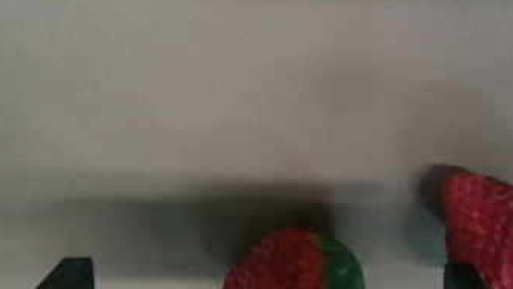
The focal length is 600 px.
The scene depth at the strawberry at 298,286 is 6 inches.
